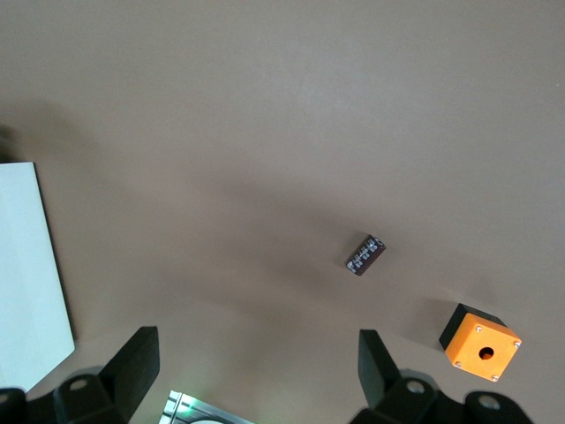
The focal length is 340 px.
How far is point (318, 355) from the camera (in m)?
0.597
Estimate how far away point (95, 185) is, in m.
0.568
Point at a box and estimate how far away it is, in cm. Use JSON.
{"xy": [480, 343], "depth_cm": 49.3}
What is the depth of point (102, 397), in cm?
10.4
